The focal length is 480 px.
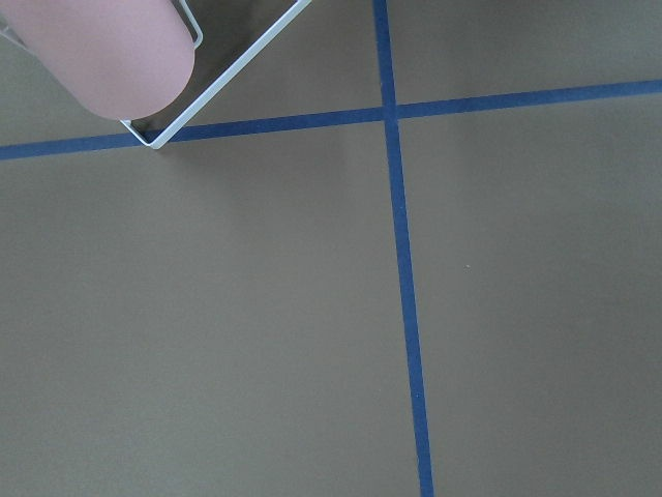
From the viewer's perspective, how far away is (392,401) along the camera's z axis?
14.12 inches

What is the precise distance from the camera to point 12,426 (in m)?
0.359

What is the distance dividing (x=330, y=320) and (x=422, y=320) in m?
0.068

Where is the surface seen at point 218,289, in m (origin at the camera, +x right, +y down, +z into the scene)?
(-0.083, 0.029, 0.356)

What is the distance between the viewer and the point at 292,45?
1.151 feet

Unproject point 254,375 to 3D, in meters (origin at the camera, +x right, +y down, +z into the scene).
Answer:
(-0.057, 0.093, 0.358)

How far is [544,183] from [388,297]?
14.2 cm

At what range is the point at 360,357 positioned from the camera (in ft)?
1.174

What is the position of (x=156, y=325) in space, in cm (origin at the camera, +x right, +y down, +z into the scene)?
(-13.0, 5.6, 35.7)

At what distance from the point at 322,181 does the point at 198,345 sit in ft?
0.500

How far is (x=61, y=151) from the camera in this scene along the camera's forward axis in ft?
1.159

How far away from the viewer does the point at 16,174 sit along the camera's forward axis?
13.93 inches

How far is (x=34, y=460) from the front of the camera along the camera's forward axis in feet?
1.181

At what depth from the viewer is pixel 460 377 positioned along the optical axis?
358 millimetres

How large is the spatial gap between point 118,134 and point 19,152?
0.075m

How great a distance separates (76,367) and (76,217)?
111 millimetres

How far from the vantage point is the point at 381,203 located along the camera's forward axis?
35.4 cm

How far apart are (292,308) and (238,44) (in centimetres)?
19.7
